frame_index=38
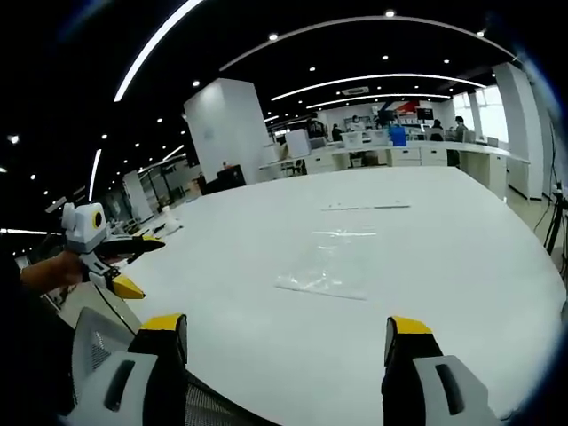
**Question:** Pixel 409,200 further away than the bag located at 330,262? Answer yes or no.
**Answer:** Yes

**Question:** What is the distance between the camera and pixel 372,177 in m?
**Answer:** 0.839 meters

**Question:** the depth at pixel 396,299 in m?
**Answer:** 0.238 meters

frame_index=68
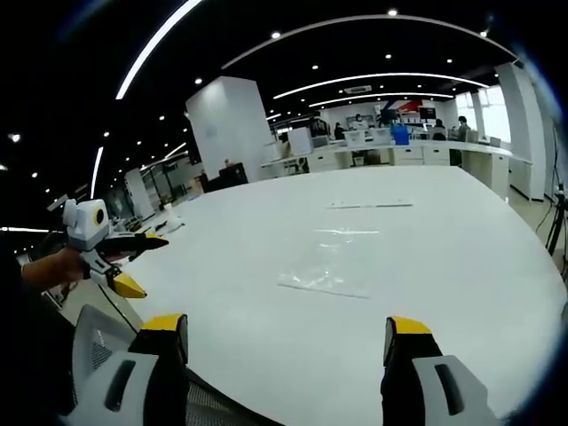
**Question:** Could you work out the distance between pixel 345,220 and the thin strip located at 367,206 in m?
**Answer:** 0.111 meters

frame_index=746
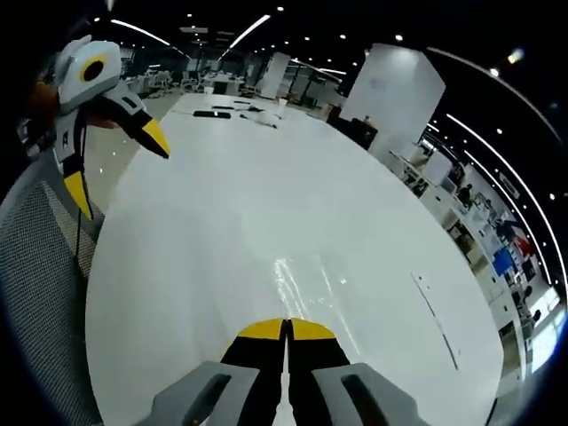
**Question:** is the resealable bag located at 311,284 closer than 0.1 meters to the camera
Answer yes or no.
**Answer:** No

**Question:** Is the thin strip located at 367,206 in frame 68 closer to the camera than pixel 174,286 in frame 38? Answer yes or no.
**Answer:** No

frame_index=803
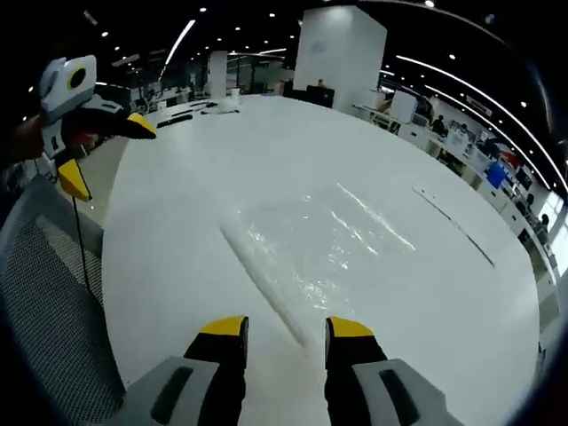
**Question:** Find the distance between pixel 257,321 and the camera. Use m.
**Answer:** 0.146 meters

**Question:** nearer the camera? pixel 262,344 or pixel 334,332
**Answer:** Pixel 334,332

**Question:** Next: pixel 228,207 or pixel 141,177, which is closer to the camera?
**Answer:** Pixel 228,207

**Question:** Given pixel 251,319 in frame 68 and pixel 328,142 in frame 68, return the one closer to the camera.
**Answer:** Pixel 251,319 in frame 68

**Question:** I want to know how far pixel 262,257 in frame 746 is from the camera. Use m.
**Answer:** 0.259 meters

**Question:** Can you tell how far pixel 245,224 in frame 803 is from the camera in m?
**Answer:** 0.227 meters

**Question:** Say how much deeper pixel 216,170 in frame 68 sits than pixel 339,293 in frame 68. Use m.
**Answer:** 2.687 meters

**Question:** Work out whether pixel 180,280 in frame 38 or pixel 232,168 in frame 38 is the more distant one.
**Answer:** Pixel 232,168 in frame 38

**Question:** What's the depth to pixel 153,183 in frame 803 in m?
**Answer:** 0.276 meters

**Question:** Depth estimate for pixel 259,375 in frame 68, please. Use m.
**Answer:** 0.185 meters

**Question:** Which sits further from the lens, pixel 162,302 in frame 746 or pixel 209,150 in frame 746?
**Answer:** Pixel 209,150 in frame 746

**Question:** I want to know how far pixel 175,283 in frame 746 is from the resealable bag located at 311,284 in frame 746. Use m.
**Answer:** 0.180 meters

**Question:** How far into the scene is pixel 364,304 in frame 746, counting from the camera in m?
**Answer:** 0.255 meters

